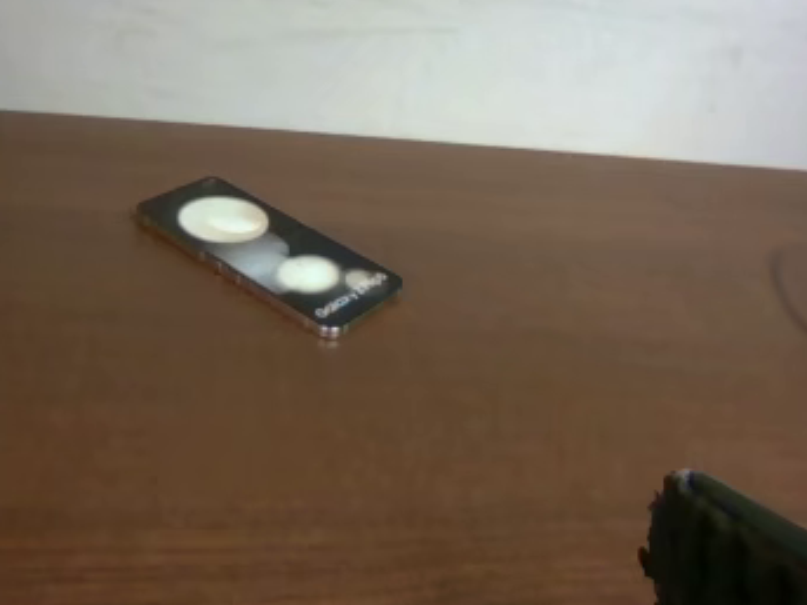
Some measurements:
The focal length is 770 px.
- fingers to the black phone seen at (269, 260) forward along the gripper's axis: 0.33 m
- lateral correction for the black phone seen at (269, 260): left
